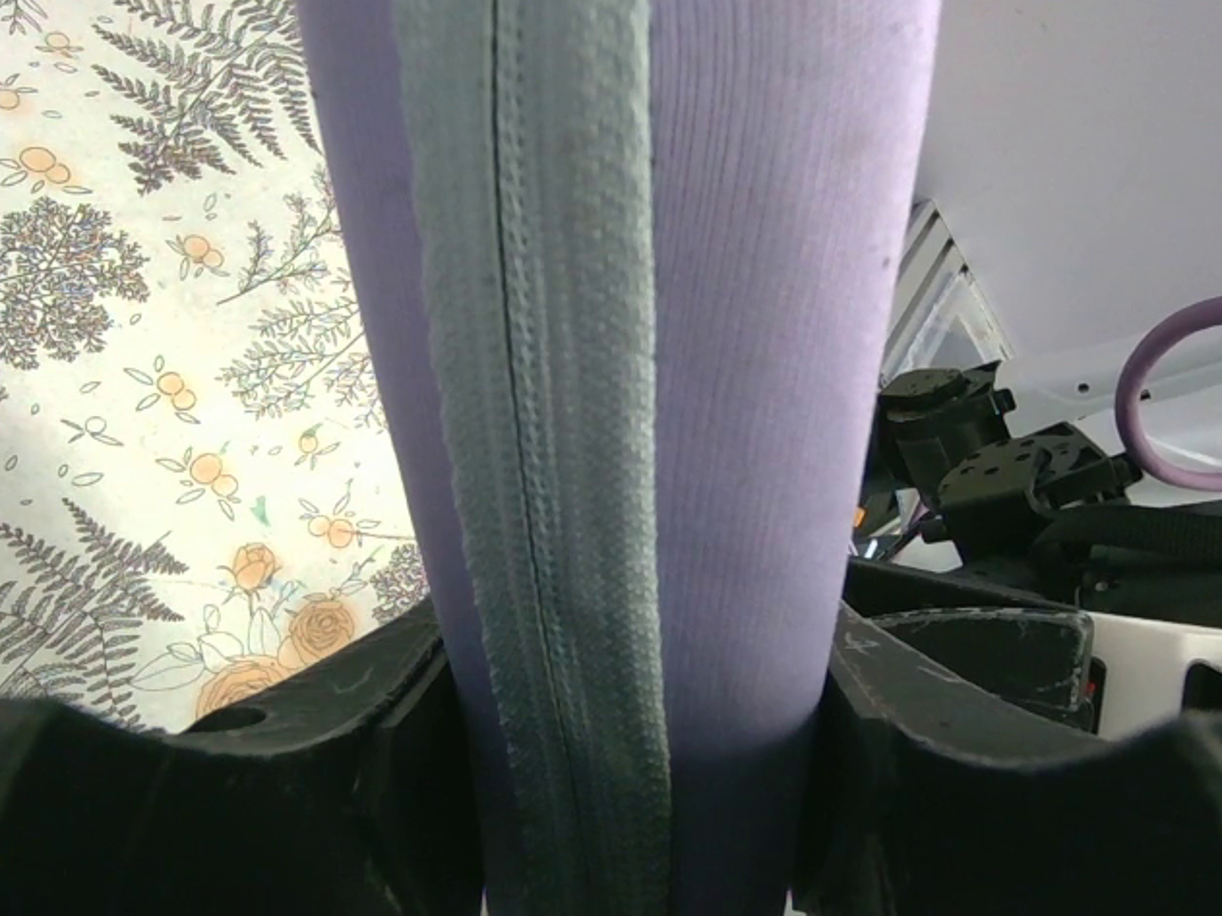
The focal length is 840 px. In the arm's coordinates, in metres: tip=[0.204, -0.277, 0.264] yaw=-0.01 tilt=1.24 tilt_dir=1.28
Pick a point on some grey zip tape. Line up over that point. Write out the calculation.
Grey zip tape: at (521, 55)
Spot straight below the gripper: (244, 630)
Offset right in the picture ~ -0.070 m, after correcting for the viewing angle (in raw pixels, the point is right of the landing spot)
Offset up in the picture ~ 0.019 m
Picture right, in the arm's axes = (cos(yaw), sin(yaw)) = (cos(-0.01), sin(-0.01)) = (1.000, -0.010)
Picture up, in the arm's axes = (-sin(yaw), cos(yaw)) = (0.010, 1.000)
Move = offset right * picture right + offset up * picture up = -0.070 * (1.000, -0.010) + 0.019 * (0.010, 1.000) = (-0.070, 0.020) m
Target = tip + move = (0.204, -0.277) + (-0.070, 0.020) = (0.134, -0.257) m
Distance to move = sqrt((-0.070)**2 + 0.020**2) = 0.073 m
Lined up to begin with (within 0.02 m)? 0.073 >= 0.02, so no
